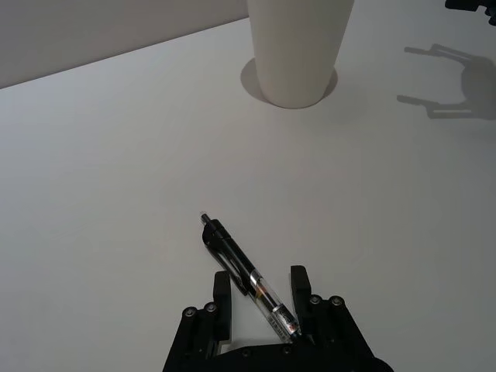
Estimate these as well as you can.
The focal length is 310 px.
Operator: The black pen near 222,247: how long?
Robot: around 9.2 cm
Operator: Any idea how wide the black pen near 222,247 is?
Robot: around 1.5 cm
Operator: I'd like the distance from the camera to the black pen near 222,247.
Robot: around 18.3 cm
